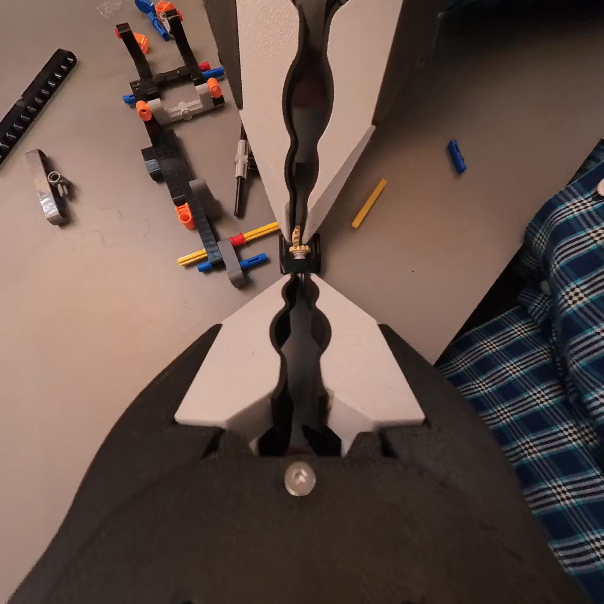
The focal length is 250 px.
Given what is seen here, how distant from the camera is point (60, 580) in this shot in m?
0.038

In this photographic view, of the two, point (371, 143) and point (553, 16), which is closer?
point (371, 143)

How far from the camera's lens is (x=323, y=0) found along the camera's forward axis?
0.389 ft

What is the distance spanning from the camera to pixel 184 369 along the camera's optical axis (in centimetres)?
7.7

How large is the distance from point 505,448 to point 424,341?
7.8 centimetres

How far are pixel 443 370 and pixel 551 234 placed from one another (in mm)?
108

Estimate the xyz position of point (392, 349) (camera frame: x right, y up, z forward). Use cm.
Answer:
(3.0, -1.6, 8.4)

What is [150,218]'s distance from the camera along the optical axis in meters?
0.162

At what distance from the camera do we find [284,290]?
116 mm

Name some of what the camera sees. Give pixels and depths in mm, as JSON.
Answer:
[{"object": "tan gear", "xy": [298, 252], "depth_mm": 147}, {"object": "yellow axle", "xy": [369, 203], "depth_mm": 162}, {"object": "grey beam", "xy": [47, 189], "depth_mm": 156}, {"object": "blue pin", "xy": [456, 156], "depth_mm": 170}, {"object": "grey table", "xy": [80, 326], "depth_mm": 146}, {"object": "long black beam", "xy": [34, 100], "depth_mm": 173}]

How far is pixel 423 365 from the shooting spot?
7.8 cm

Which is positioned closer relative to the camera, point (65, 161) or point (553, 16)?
point (65, 161)

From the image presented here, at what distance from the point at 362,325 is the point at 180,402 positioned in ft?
0.207

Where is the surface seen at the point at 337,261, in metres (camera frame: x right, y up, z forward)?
(0.022, 0.025, 0.158)

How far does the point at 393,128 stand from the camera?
0.592 ft

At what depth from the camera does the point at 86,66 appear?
0.612 feet

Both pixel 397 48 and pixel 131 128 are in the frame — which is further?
pixel 131 128
